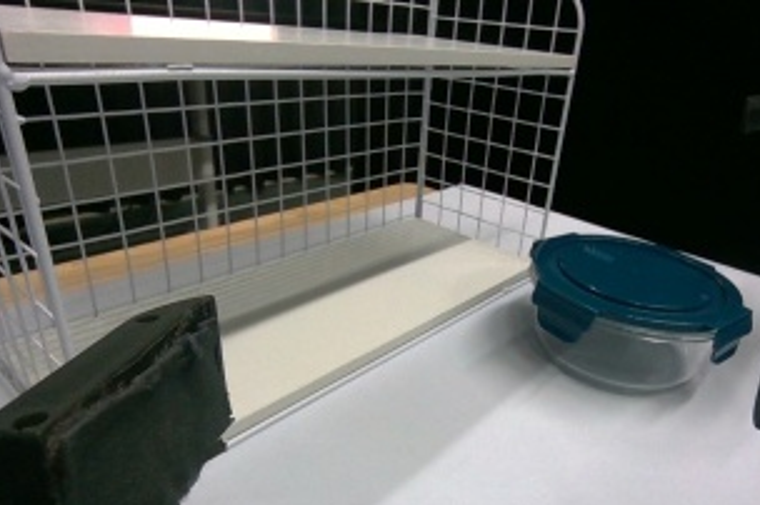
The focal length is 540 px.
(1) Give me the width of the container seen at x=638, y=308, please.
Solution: 0.146 meters
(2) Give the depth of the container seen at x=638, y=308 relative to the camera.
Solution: 0.350 meters
